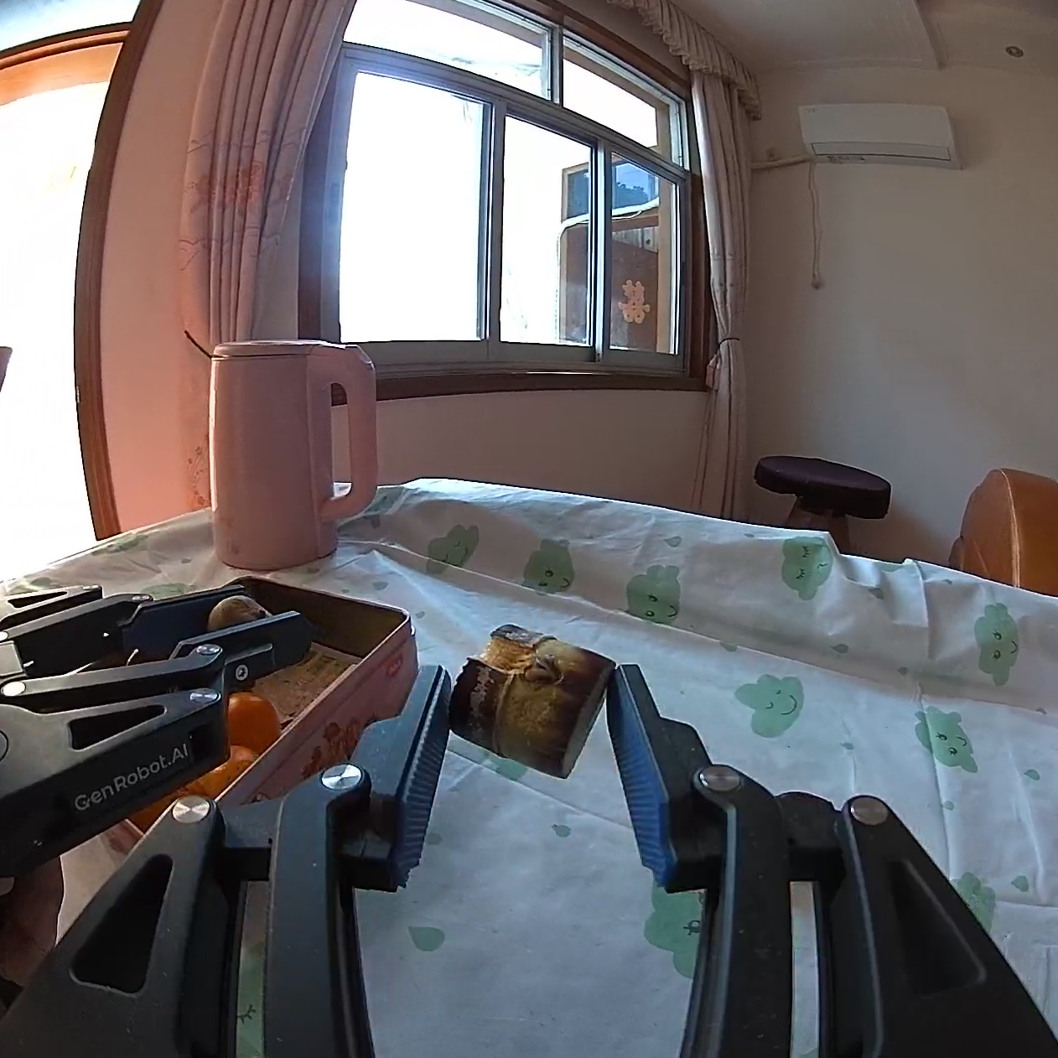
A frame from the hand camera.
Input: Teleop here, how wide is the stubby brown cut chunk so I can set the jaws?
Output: 0.032 m.
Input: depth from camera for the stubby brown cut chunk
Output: 0.107 m.
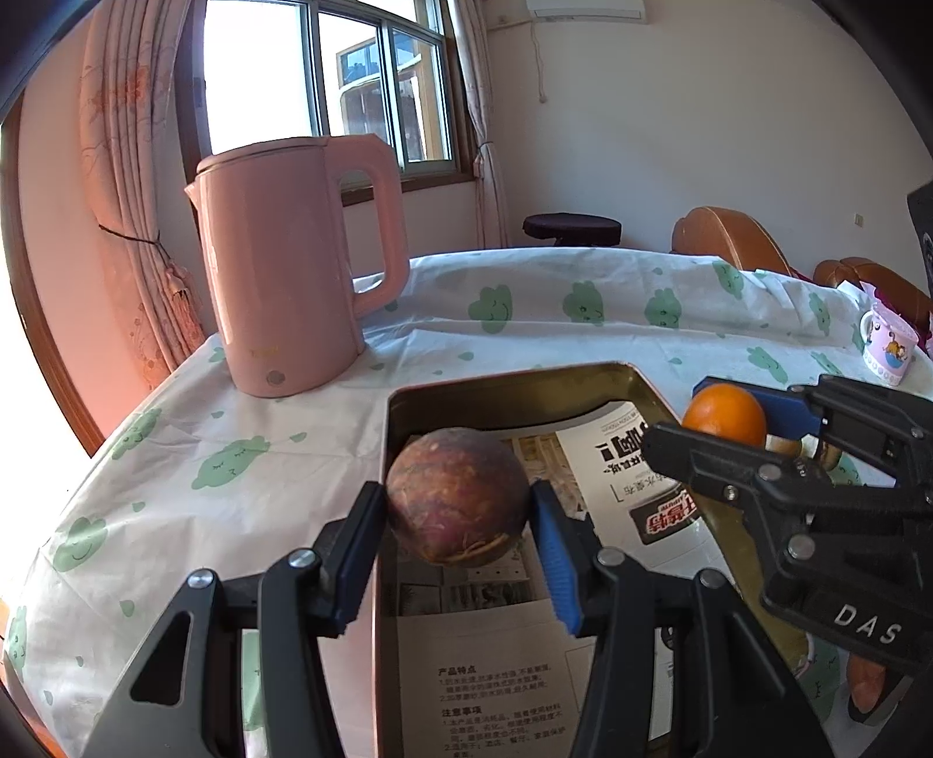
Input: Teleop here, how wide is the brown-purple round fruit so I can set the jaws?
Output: 0.044 m.
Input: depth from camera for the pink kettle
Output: 0.241 m.
